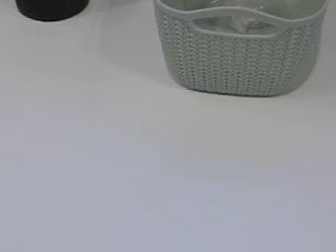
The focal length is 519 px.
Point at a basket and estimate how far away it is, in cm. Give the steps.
Pixel: (237, 63)
Edge pixels: (158, 29), (321, 29)
Size in pixels = 321 − 158 = 163 px
Actual size ≈ 13.8 cm
Distance = focal length × actual size / size in pixels = 519 × 13.8 / 163 = 43.9 cm
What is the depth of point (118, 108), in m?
0.48
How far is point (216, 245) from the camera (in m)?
0.39
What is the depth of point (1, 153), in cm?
44.1
